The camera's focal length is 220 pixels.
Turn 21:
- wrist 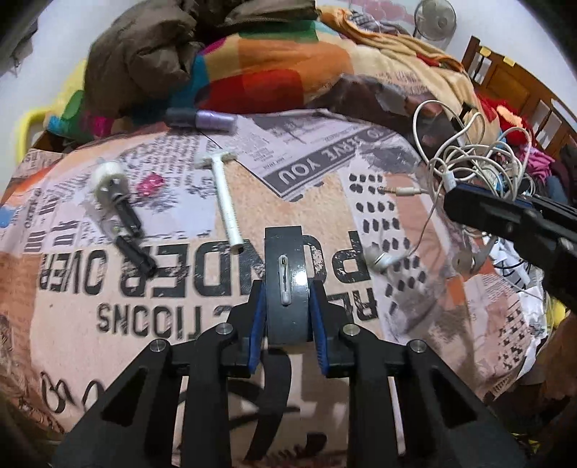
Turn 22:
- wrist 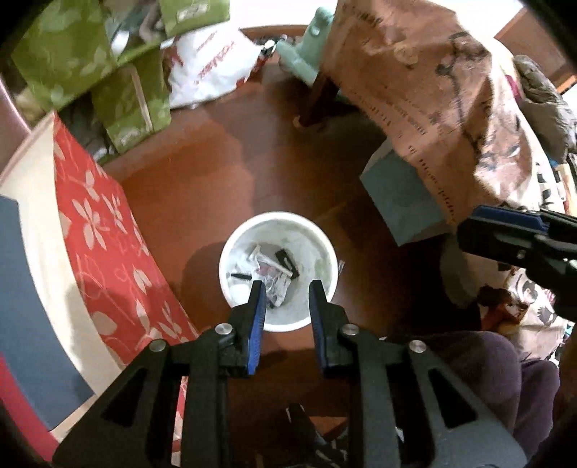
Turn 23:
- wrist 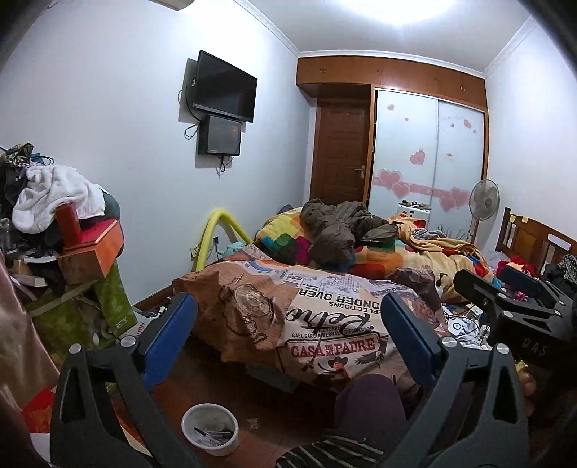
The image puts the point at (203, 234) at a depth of 1.614 m.
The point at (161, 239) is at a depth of 1.267 m.
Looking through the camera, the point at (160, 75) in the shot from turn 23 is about 0.906 m away.
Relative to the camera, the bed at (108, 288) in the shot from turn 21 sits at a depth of 0.125 m.
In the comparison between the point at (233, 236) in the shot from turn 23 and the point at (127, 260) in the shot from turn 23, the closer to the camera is the point at (127, 260) in the shot from turn 23.
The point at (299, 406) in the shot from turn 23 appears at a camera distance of 0.726 m.
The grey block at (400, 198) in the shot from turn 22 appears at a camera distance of 0.527 m.
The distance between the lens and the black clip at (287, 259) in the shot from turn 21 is 0.130 m.
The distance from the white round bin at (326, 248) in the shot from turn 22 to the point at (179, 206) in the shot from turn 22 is 0.368 m.
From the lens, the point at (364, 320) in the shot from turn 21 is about 0.134 m away.
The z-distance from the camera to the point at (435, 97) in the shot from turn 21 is 0.278 m.
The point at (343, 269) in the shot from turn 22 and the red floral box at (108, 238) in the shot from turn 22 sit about 0.515 m from each other.
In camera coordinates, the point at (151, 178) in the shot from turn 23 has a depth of 1.105 m.
